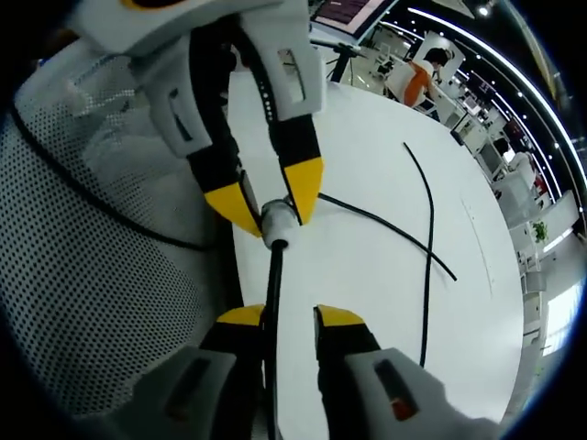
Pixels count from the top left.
- Which is closest to the camera between point column 424, row 269 and the gland at column 276, row 223?
- the gland at column 276, row 223
- What is the distance between the camera and point column 383, row 377, in metres?
- roughly 0.040m
- Give me the depth of point column 291, row 88. Measure in metres.
- roughly 0.073m
- Let me know the depth of point column 297, row 313. Measure in metres.
- roughly 0.181m
- Which one is closer up, point column 258, row 177 or point column 381, row 161?
- point column 258, row 177
- Range to point column 437, row 190, in metres?
- roughly 0.356m
